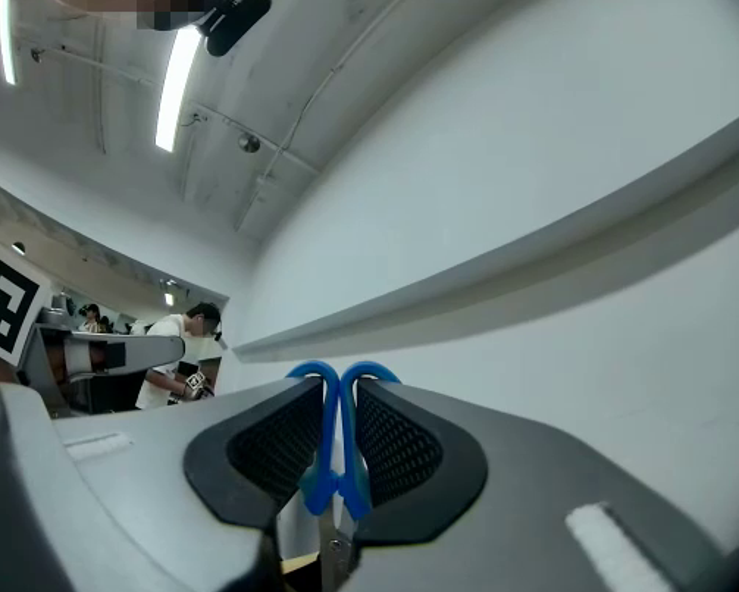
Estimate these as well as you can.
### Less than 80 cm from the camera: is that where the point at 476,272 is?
yep

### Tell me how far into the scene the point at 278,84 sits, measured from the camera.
126 cm

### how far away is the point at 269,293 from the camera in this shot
178 cm

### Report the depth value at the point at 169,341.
16 cm

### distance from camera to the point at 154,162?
184 cm

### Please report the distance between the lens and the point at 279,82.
125 cm

